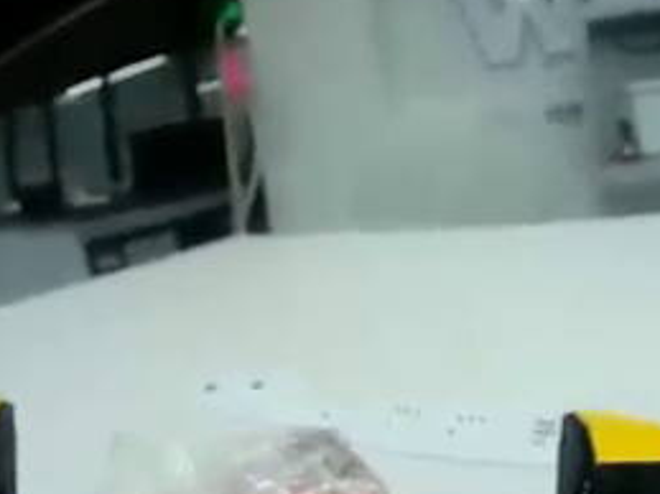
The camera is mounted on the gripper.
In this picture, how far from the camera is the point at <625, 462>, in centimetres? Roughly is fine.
About 8 cm from the camera.
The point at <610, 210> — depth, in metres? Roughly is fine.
2.14 m or so.
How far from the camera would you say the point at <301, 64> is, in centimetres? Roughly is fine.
249 cm or so.
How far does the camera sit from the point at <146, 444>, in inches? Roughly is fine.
The point at <146, 444> sits about 12 in away.
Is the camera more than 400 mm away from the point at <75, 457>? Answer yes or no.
no
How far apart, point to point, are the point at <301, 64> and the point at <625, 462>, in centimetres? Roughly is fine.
That's roughly 258 cm.
